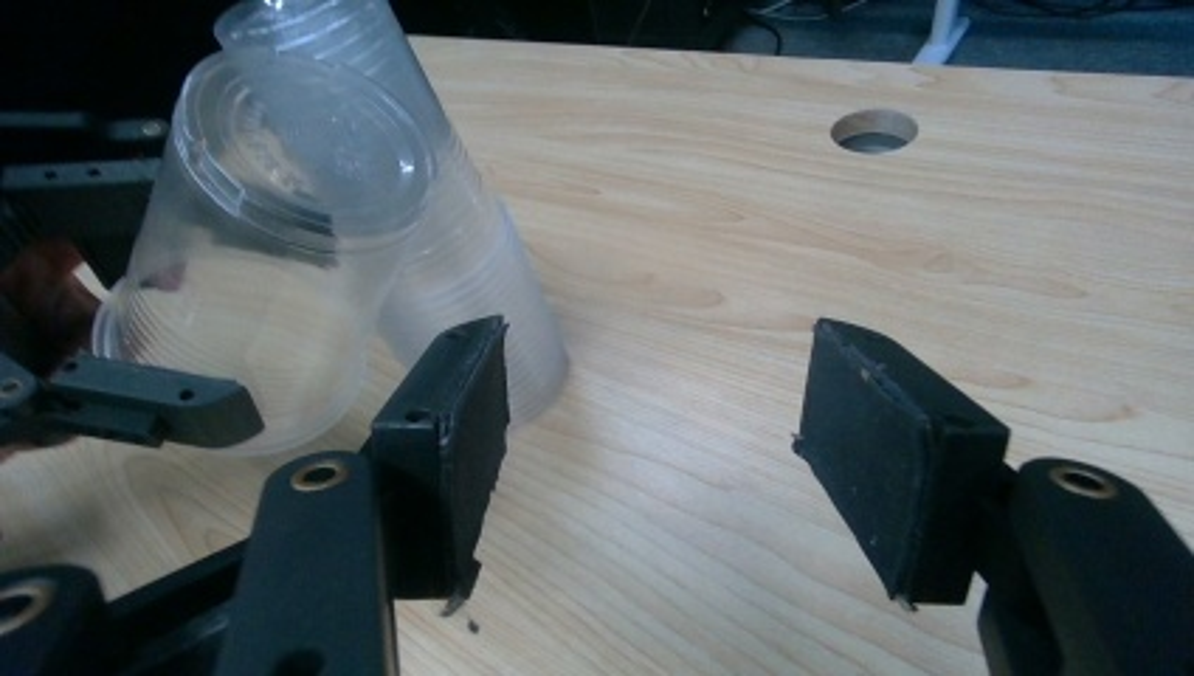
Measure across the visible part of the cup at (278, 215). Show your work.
Physical size: about 8.0 cm
Opposite edges: (219, 377), (334, 65)
Apparent size = sqrt((334 - 219)^2 + (377 - 65)^2) = 333 px
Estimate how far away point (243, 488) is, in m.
0.298
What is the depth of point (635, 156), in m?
0.419
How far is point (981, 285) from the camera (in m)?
0.282
